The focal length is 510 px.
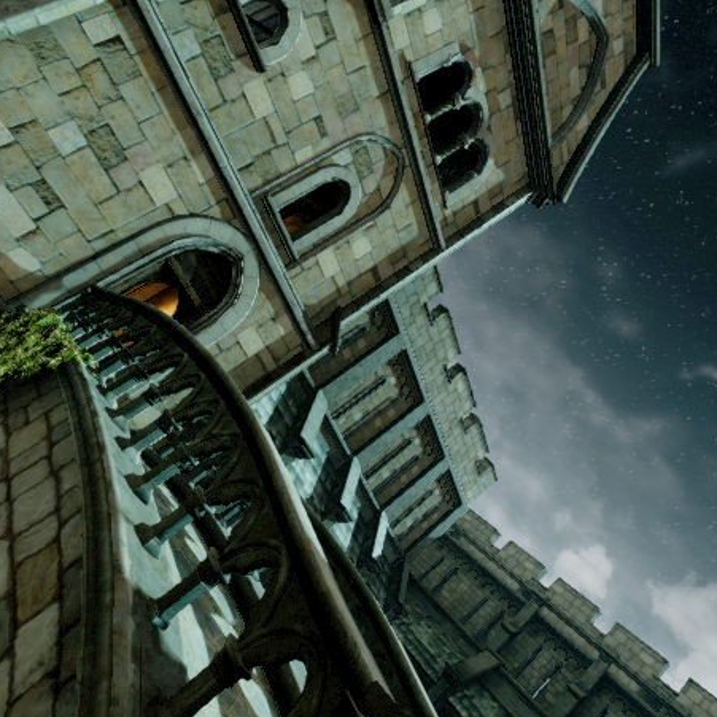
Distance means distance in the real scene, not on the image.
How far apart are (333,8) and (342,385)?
9893 mm

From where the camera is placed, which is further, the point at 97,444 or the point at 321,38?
the point at 321,38

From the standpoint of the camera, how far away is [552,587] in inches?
904

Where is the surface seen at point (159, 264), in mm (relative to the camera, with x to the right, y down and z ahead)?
(-3807, -1776, 10049)

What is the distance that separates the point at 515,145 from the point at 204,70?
8.56 m

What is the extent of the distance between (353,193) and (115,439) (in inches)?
349

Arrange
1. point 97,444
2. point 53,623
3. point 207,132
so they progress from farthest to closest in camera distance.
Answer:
point 207,132 → point 97,444 → point 53,623

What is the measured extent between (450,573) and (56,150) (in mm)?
24308

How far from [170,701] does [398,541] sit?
64.3ft

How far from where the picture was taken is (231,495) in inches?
151

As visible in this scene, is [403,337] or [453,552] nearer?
[403,337]

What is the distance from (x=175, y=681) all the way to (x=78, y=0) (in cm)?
949

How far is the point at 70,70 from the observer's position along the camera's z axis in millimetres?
8430

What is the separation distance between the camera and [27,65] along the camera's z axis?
8141mm

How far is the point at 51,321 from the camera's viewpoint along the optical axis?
22.8 ft

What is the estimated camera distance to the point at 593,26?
14.1m

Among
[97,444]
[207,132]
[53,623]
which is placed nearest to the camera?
[53,623]

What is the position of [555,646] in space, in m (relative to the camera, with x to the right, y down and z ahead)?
(8.56, 12.49, 21.14)

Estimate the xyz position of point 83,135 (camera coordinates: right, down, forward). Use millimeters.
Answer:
(-4528, -3652, 8772)

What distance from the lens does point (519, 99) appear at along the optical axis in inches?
539

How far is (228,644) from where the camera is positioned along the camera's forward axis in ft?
8.98

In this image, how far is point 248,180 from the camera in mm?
10652

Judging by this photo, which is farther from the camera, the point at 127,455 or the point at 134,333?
the point at 134,333
